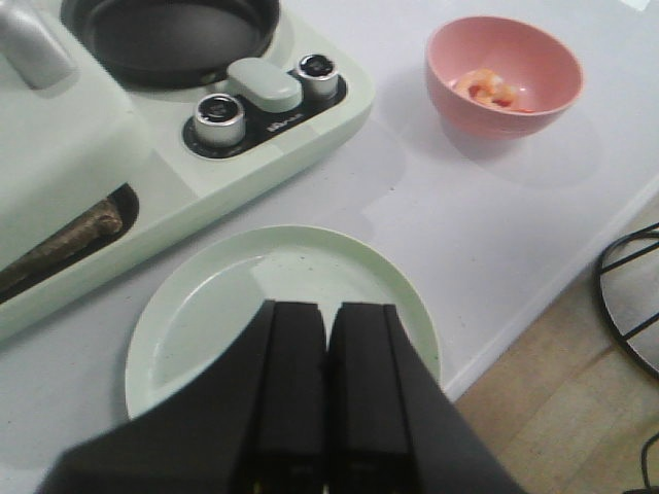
So how far away from us is the surface at (339, 368) in this picture in mm?
=> 91mm
Compute the depth of the surface at (168, 375) in camera coordinates. (Unit: mm)
=> 306mm
need distance the surface at (500, 184) to the surface at (126, 40)
(Unit: mm)
=> 328mm
the surface at (393, 462) or the surface at (500, 184) nearer to camera
=> The surface at (393, 462)
How much more distant from the viewpoint is the surface at (539, 401) than the surface at (552, 148) in mm?
=> 689mm
Camera-to-surface at (126, 40) range in mm?
=> 404mm
How far are the surface at (552, 148) and the surface at (393, 462) from each other in mm?
=> 451mm
